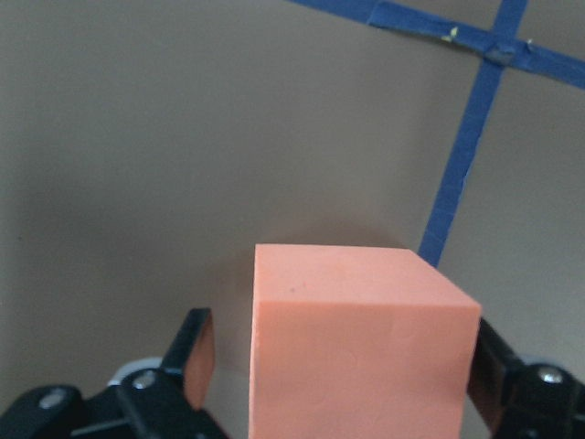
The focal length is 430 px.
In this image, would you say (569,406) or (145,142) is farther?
(145,142)

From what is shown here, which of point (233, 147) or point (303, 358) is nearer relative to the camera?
point (303, 358)

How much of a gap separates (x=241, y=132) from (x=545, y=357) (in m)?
0.160

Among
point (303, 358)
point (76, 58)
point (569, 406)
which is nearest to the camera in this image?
point (569, 406)

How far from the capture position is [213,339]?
0.554ft

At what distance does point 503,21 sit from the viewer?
158mm

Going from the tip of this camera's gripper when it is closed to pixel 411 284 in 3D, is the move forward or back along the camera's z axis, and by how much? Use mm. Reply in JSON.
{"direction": "back", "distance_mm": 30}

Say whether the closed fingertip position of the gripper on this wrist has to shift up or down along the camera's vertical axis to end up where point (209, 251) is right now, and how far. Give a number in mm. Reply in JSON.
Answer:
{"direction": "up", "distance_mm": 26}

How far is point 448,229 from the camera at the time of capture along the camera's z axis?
173mm

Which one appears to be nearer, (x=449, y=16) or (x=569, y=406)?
(x=569, y=406)

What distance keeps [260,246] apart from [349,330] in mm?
62

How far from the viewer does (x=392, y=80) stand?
0.524ft

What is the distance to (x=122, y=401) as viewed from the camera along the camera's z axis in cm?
9.4

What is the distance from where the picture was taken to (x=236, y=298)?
0.562 ft

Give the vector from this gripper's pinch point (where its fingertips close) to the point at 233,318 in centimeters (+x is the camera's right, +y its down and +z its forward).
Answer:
(-3.8, 0.2, 1.4)

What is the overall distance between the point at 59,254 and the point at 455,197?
0.509 ft

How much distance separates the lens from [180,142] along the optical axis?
15.8 centimetres

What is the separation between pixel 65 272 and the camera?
0.537 feet

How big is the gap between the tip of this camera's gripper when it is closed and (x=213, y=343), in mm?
48

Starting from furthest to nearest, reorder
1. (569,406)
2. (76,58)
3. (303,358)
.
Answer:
(76,58), (303,358), (569,406)

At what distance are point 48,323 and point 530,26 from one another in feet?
0.712

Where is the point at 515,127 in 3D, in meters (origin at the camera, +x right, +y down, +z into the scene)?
(0.084, -0.035, 0.167)

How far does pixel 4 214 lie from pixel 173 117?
0.073 meters

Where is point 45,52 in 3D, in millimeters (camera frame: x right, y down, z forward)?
(-89, -58, 148)

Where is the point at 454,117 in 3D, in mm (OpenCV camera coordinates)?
(59, -39, 164)

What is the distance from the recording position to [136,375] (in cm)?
10.5
